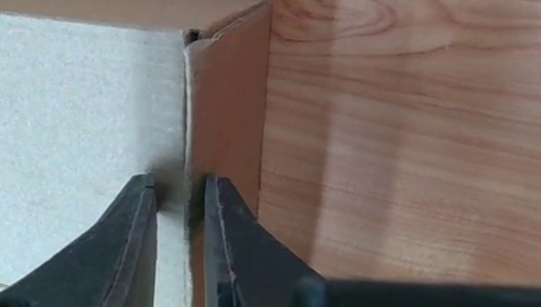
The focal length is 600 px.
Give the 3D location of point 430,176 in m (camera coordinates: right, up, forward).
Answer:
(0.044, -0.006, 0.178)

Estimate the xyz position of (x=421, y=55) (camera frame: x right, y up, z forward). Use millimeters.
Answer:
(39, 26, 164)

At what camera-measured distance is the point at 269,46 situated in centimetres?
17.6

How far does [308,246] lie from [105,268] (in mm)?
120

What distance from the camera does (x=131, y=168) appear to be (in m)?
0.144

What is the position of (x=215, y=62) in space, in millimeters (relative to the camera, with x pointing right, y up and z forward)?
(-13, 21, 138)

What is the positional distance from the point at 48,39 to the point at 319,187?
0.309ft

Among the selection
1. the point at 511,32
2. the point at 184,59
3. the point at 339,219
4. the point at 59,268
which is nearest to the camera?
the point at 59,268

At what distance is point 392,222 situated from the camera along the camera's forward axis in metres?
0.187

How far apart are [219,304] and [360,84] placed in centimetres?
10.8

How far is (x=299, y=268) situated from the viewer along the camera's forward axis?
0.091 meters

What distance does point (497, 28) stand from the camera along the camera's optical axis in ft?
0.512

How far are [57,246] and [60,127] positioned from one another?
38 millimetres

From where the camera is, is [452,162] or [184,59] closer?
[184,59]

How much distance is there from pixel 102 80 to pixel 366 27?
7.3 cm

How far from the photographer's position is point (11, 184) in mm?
159

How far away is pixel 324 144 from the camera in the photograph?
0.184 meters

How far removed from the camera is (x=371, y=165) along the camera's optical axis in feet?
0.596

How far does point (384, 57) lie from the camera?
0.549 ft

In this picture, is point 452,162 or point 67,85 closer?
point 67,85

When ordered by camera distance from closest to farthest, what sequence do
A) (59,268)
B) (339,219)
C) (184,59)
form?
1. (59,268)
2. (184,59)
3. (339,219)

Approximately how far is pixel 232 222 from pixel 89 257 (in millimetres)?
29

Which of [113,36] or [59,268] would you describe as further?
[113,36]
